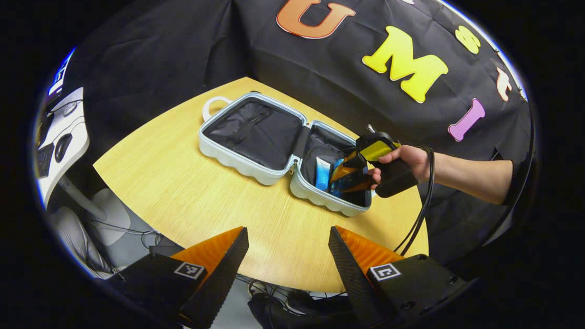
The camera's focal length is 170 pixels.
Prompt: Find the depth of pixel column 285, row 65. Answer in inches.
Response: Somewhere near 24.0 in.

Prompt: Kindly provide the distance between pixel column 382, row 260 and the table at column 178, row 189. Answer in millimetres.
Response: The distance is about 321 mm.

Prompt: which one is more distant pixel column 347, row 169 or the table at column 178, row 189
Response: pixel column 347, row 169

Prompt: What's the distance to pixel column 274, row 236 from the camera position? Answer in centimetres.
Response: About 28.6 cm.

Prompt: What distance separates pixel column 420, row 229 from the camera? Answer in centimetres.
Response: Looks like 50.7 cm.

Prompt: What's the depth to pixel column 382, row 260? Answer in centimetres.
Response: Close to 8.0 cm.

